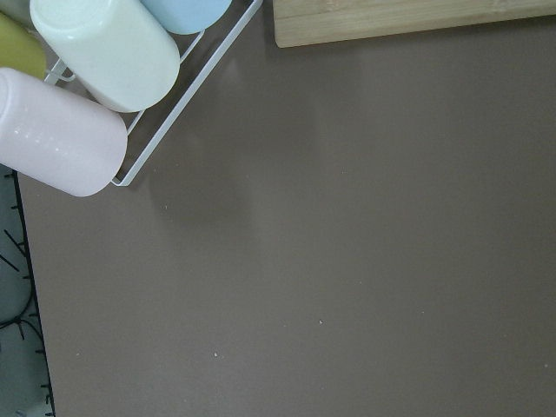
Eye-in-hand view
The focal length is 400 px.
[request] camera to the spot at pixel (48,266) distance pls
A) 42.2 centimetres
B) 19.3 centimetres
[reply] A
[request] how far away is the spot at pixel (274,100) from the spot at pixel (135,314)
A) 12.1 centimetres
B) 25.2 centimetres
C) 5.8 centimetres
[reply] B
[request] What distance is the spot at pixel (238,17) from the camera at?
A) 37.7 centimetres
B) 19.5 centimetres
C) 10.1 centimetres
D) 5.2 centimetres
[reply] A
